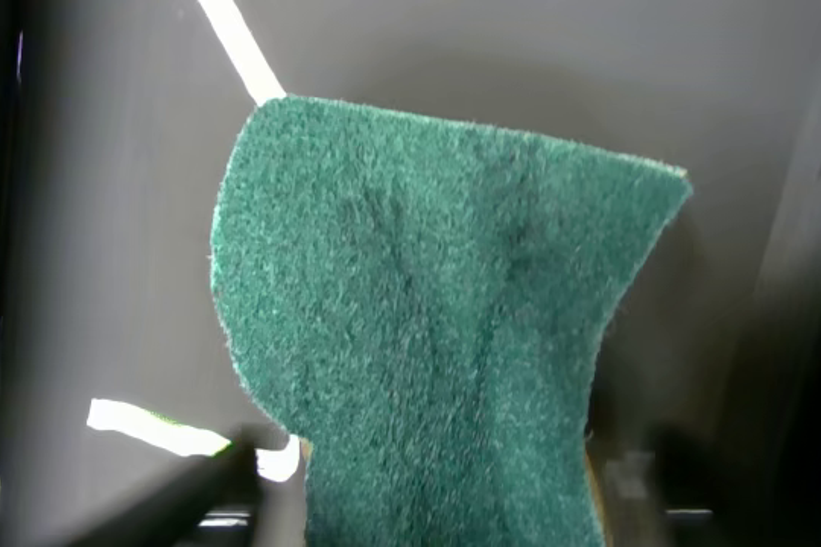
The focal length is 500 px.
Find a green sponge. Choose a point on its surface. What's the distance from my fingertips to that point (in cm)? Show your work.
Where the fingertips would meet: pixel (455, 449), depth ≈ 9.5 cm
Green sponge: pixel (432, 243), depth ≈ 7.4 cm
Forward = object depth − fingertip depth = 7.4 − 9.5 = -2.1 cm
Right of the fingertips ≈ -0.3 cm
Down from the fingertips ≈ -3.8 cm
Total distance = √(forward² + right² + down²) = √((-2.1)² + (-0.3)² + (-3.8)²) = 4.4 cm
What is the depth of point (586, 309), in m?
0.073
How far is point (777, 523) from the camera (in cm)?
6.2
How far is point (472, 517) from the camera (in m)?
0.079
